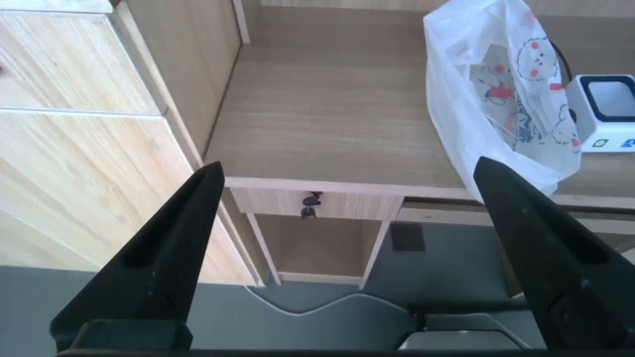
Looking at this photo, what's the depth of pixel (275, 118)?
roughly 55 cm
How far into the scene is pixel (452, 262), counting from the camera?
roughly 113 cm
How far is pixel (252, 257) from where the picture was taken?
roughly 87 cm
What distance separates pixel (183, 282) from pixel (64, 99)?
roughly 41 cm
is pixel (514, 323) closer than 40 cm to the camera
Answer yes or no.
no
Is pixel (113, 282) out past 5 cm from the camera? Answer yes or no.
yes
